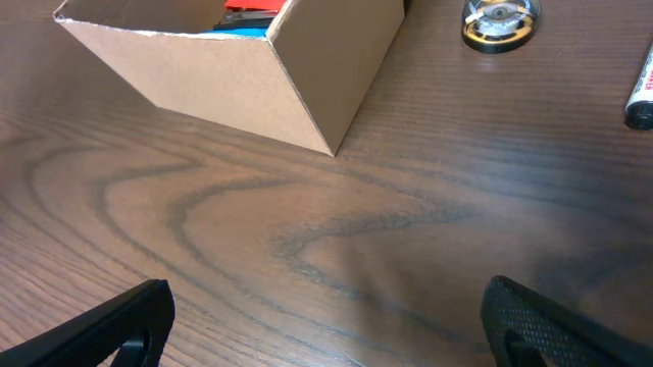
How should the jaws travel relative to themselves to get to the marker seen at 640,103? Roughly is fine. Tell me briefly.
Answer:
0.16 meters right, 0.04 meters up and 0.10 meters forward, gripper frame.
